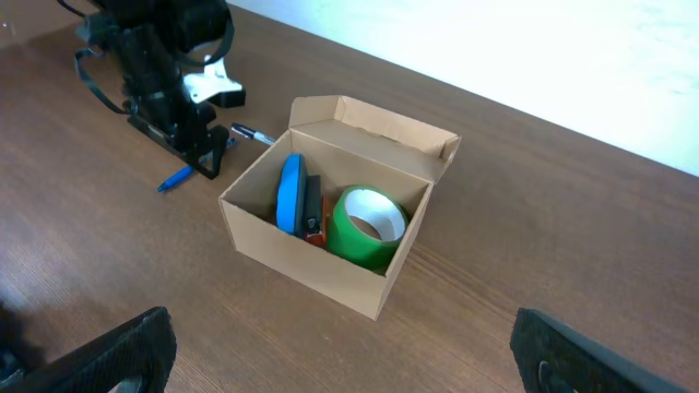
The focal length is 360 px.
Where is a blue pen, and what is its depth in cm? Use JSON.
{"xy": [180, 176], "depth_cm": 51.0}
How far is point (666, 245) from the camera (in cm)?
47.8
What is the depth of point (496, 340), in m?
0.383
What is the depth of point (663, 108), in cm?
54.6
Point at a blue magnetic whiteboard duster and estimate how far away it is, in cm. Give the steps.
Location: (292, 185)
Opposite edges: (277, 194), (303, 196)
Span in pixels = sqrt((303 - 277)^2 + (196 - 194)^2) = 26 px
Real span ≈ 3.0 cm
Depth = focal length * real span / span in pixels = 360 * 3.0 / 26 = 41.5 cm
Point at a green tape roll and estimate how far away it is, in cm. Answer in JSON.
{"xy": [365, 203], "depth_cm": 43.9}
